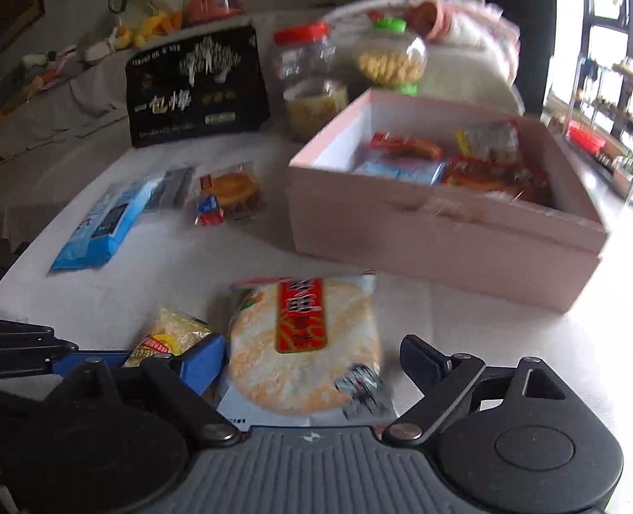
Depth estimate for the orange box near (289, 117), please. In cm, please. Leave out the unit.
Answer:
not in this picture
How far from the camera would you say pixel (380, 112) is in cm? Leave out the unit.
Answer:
31.3
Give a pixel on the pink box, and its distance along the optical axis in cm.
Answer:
(435, 240), 17.3 centimeters
